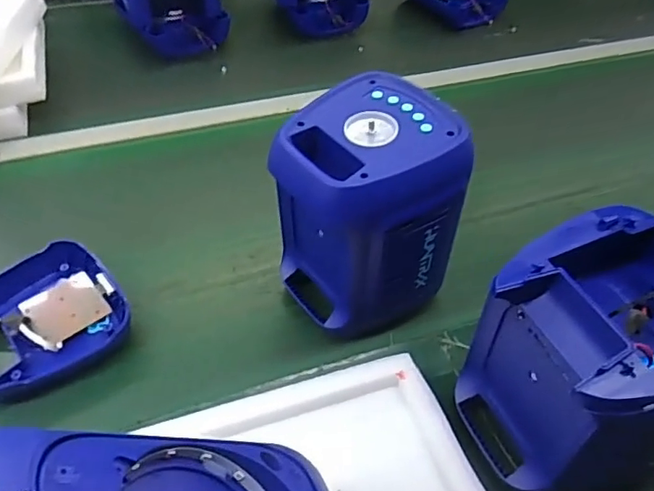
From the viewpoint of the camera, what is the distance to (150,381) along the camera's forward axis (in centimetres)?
61.2

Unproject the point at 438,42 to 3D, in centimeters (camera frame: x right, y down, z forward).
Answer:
(26.7, -48.8, 128.3)

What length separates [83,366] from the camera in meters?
0.592

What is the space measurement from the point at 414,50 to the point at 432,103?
76.8 centimetres

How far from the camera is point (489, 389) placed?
521 millimetres

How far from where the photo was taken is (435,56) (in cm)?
122.6

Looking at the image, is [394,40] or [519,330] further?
[394,40]

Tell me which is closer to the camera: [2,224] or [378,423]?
[378,423]

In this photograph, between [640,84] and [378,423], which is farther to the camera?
[640,84]

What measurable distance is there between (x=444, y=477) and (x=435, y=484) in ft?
0.035

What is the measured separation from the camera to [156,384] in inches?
24.11

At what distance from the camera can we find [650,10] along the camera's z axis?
1.388 m

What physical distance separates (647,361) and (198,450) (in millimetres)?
322

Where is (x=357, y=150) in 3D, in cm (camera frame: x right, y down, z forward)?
(2.9, -8.9, 50.0)

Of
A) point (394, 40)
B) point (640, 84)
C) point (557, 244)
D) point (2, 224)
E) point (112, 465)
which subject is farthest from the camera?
point (394, 40)

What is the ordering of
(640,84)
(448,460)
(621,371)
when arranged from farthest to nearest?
(640,84), (448,460), (621,371)

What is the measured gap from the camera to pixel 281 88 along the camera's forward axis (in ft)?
3.388

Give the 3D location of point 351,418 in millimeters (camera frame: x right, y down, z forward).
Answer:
(26, 178, 551)

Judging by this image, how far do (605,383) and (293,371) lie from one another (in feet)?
1.138

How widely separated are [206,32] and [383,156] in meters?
0.769

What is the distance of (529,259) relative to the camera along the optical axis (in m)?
0.437

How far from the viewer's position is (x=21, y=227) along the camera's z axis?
0.878 m

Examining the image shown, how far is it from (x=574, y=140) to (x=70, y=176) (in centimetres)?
88.5
